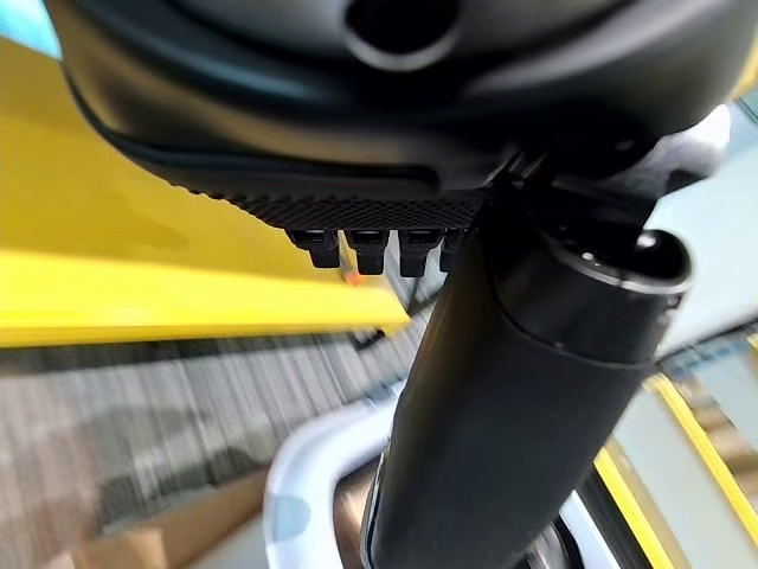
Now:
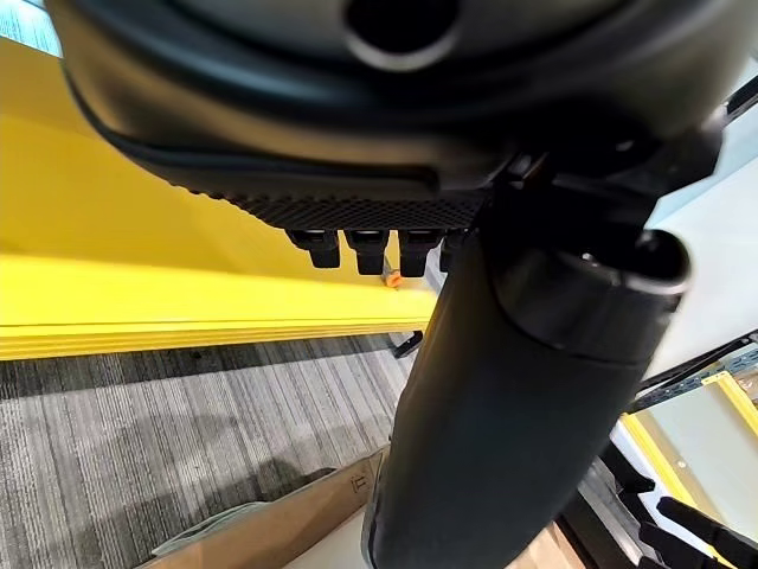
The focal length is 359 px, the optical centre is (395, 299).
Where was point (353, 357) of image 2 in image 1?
[314, 351]
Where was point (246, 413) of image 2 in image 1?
[203, 403]
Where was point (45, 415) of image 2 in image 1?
[4, 399]
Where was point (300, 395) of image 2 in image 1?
[258, 386]
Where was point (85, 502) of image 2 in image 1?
[41, 482]
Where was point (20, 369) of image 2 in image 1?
out of view
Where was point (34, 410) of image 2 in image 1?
out of view
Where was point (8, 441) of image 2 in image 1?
out of view
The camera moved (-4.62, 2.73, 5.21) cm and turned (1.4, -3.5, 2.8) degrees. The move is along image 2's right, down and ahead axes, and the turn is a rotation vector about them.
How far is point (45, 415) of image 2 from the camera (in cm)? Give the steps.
Same point in image 1: (4, 399)
Lens distortion: small
With the camera's turn undone = (4, 399) rotated by (-1.4, 3.5, -2.8) degrees = (52, 420)
Parallax in x = 52 - 45 = 7 px, too small to triangulate
Estimated depth ~ 56.8 cm
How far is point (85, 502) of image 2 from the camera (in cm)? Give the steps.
Same point in image 1: (41, 482)
Lens distortion: small
With the camera's turn undone = (41, 482) rotated by (-1.4, 3.5, -2.8) degrees = (87, 499)
Parallax in y = 499 - 502 = -3 px, too small to triangulate
Estimated depth ~ 55.3 cm
